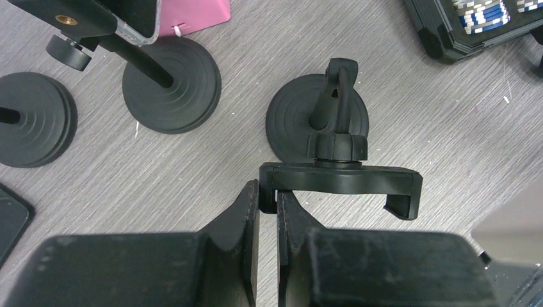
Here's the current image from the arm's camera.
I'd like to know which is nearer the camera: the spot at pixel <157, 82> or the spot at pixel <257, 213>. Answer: the spot at pixel <257, 213>
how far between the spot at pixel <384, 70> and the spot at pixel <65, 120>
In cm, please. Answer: 36.9 cm
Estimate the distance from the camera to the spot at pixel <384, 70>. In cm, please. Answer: 31.5 cm
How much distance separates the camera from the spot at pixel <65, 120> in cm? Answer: 31.2 cm
